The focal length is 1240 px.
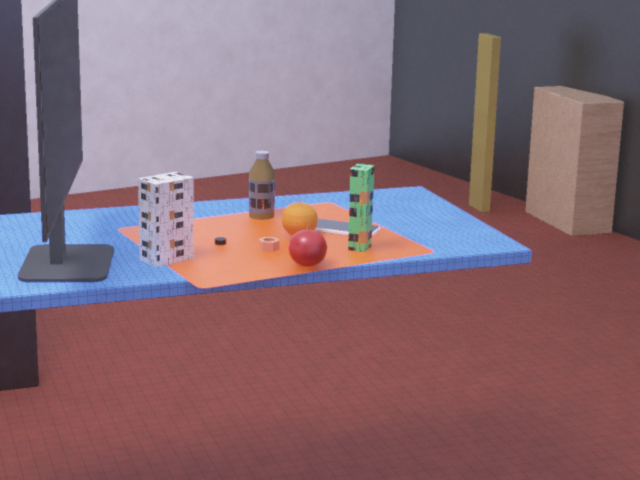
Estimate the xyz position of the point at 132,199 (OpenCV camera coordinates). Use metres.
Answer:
(-0.891, -0.193, 5.897)

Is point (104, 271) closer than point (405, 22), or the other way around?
point (104, 271)

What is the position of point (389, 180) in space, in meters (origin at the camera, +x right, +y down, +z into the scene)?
(0.357, -0.306, 6.374)

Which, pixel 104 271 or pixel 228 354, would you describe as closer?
pixel 104 271

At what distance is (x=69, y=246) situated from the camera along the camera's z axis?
2538 millimetres

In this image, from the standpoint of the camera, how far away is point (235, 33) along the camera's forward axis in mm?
6227

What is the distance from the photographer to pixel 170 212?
2442mm

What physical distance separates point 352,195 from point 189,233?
0.34 m

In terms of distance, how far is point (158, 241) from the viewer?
243.8cm

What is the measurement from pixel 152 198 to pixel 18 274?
0.29 meters

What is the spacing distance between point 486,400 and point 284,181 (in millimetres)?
2755

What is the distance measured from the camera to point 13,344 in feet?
12.16

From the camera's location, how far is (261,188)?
277.7cm

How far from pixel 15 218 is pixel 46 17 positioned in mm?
757

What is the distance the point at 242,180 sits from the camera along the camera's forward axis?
20.677 feet

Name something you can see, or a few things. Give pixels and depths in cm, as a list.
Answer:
- monitor (59, 150): 229.1 cm
- box (166, 219): 243.9 cm

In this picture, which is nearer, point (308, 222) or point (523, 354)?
point (308, 222)

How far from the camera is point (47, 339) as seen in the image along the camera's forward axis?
4.15 meters
